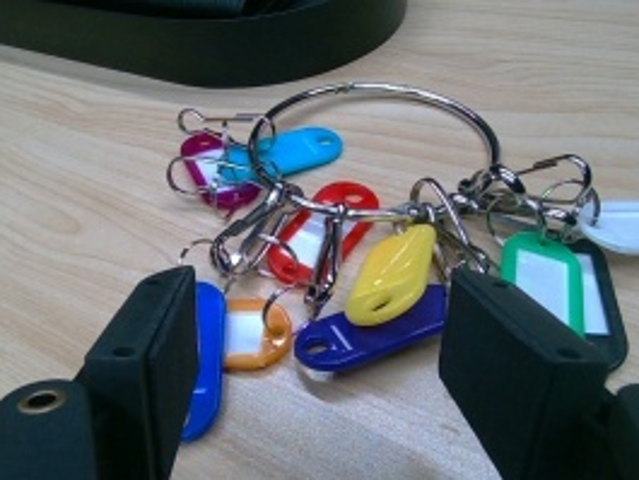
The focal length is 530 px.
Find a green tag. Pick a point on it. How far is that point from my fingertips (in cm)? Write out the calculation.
Where the fingertips would meet: at (320, 319), depth ≈ 11.2 cm
Green tag: at (541, 261), depth ≈ 14.2 cm
Forward = object depth - fingertip depth = 14.2 - 11.2 = 3.0 cm
Right of the fingertips ≈ 6.2 cm
Down from the fingertips ≈ -1.4 cm
Total distance = √(forward² + right² + down²) = √(3.0² + 6.2² + (-1.4)²) = 7.0 cm
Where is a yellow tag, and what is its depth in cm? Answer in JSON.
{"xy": [391, 283], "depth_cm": 13.3}
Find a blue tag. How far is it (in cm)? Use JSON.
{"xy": [210, 302], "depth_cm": 14.8}
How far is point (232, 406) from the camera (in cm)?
13.5
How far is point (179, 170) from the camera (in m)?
0.20
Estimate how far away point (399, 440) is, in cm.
12.4
